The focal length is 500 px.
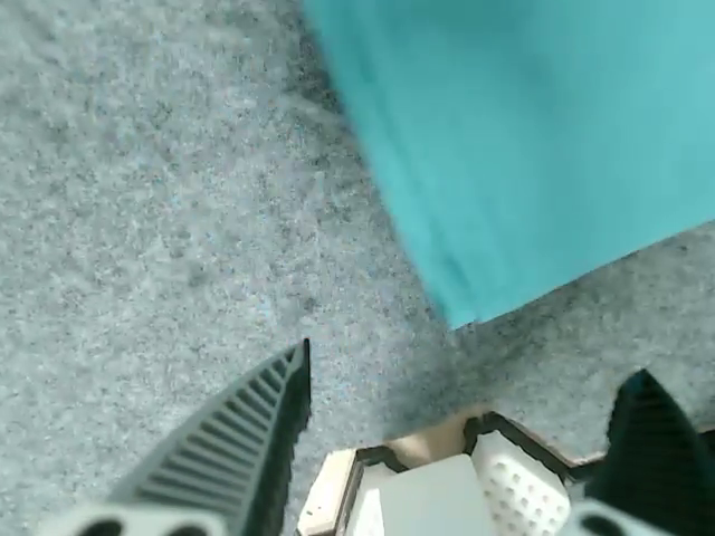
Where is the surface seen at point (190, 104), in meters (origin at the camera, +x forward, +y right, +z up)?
(0.164, -0.054, 0.054)

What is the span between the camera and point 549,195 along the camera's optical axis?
0.576ft

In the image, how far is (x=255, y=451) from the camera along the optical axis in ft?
0.29

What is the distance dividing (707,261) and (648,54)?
8.8cm

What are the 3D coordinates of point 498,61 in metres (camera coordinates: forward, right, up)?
(0.158, 0.045, 0.065)

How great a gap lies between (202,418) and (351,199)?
0.10 metres

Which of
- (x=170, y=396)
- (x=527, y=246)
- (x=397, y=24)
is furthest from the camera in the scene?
(x=170, y=396)

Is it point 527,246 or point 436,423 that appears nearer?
point 527,246

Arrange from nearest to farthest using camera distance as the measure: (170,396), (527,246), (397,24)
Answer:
(397,24) < (527,246) < (170,396)

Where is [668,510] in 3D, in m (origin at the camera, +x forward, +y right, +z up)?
(0.076, 0.047, -0.036)

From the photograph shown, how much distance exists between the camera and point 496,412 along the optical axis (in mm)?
229

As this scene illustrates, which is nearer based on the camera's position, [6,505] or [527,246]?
[527,246]

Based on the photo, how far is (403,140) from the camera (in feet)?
0.55

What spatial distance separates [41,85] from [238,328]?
0.11m

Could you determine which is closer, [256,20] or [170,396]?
[256,20]

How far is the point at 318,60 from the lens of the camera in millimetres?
158

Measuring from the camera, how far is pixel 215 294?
0.645 feet

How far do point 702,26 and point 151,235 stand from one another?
0.634 feet

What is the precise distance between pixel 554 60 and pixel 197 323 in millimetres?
159

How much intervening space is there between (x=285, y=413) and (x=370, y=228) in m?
0.10

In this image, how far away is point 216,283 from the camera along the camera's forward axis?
19.4cm

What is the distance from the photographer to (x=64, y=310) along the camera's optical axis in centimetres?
19.9

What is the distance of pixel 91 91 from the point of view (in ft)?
0.53
